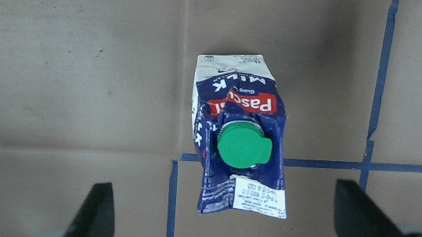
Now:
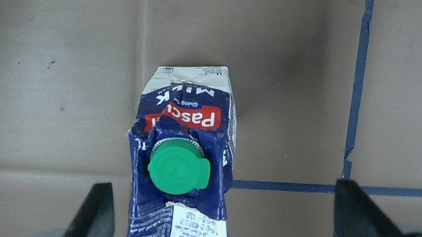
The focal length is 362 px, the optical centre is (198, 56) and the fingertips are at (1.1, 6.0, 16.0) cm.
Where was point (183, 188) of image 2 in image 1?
[247, 163]
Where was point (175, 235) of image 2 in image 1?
[238, 203]
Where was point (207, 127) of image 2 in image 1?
[265, 111]
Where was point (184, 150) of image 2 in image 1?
[250, 131]
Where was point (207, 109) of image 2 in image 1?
[264, 95]
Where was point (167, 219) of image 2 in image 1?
[230, 189]
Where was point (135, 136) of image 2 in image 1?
[206, 119]
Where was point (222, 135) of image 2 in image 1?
[283, 119]
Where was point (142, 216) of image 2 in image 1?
[212, 186]
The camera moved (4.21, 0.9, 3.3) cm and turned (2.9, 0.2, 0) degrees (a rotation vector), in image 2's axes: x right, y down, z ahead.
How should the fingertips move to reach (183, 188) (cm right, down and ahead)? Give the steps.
In image 1: (247, 163)
Lens distortion: small
Corrected for the turn = (247, 163) rotated by (-2.9, -0.2, 0) degrees = (247, 183)
Shift in x = 247 - 183 = 64 px
Pixels from centre = 247 - 198 = 49 px
Depth = (focal length * move right - pixels from centre * move ahead) / shift = (362 * 4.21 - 49 * 3.3) / 64 = (1524.02 - 161.7) / 64 = 1362.32 / 64 = 21.3 cm
Right of the camera = (x - centre x) * depth / focal length = (183 - 198) * 21.3 / 362 = -0.9 cm
Down from the camera = (y - centre y) * depth / focal length = (188 - 56) * 21.3 / 362 = 7.8 cm
Offset = (right, down, depth) - fingertips = (-0.9, 7.8, 21.3) - (1.1, 6.0, 16.0) = (-2.0, 1.8, 5.3) cm
Would the fingertips close on that exact spot? no
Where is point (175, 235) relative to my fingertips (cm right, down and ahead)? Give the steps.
In image 1: (238, 203)
Lens distortion: small
Corrected for the turn = (238, 203) rotated by (-2.9, -0.2, 0) degrees = (238, 225)
Shift in x = 238 - 175 = 63 px
Pixels from centre = 238 - 198 = 40 px
Depth = (focal length * move right - pixels from centre * move ahead) / shift = (362 * 4.21 - 40 * 3.3) / 63 = (1524.02 - 132) / 63 = 1392.02 / 63 = 22.1 cm
Right of the camera = (x - centre x) * depth / focal length = (175 - 198) * 22.1 / 362 = -1.4 cm
Down from the camera = (y - centre y) * depth / focal length = (235 - 56) * 22.1 / 362 = 10.9 cm
Offset = (right, down, depth) - fingertips = (-1.4, 10.9, 22.1) - (1.1, 6.0, 16.0) = (-2.5, 4.9, 6.1) cm
Would the fingertips close on that exact spot? no
